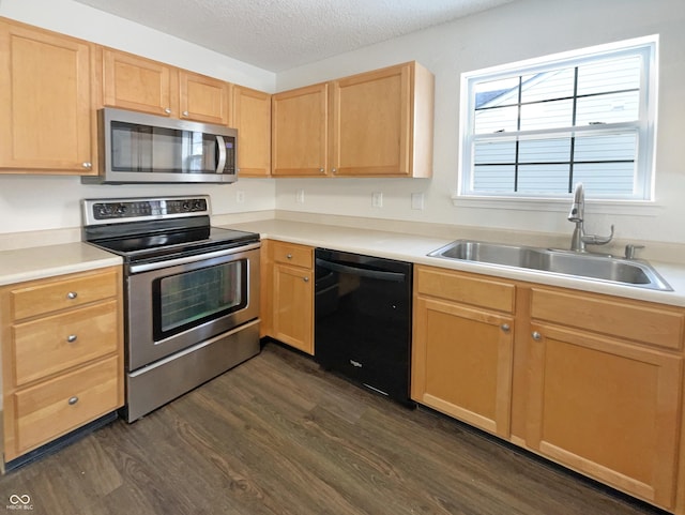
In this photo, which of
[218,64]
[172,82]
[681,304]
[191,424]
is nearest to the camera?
[681,304]

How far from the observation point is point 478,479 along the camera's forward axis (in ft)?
5.42

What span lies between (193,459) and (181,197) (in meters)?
1.77

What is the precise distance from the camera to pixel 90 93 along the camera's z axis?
80.0 inches

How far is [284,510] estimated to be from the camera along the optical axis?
149cm

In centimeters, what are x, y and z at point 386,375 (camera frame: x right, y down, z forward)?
(26, 68, 218)

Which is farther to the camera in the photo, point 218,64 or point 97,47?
point 218,64

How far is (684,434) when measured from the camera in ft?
4.49

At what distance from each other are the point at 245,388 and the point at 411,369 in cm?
103

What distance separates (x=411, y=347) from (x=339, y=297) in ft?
1.77

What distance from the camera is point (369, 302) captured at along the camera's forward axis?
2.19 meters

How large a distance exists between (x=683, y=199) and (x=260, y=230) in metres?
2.50

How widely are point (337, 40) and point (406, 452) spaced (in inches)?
106

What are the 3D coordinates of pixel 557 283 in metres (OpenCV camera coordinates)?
(0.89, 0.11, 1.56)

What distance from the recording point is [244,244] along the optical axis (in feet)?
8.31

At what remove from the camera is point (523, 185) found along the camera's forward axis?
237 centimetres

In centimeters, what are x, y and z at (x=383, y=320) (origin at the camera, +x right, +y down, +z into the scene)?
(23, 36, 215)

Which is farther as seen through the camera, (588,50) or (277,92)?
(277,92)

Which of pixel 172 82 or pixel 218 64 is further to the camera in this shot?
pixel 218 64

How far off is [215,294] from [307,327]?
0.64 meters

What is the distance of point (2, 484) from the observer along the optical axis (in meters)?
1.58

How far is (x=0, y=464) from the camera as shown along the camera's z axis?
1658 millimetres

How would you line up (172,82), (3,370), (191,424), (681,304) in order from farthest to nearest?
(172,82), (191,424), (3,370), (681,304)
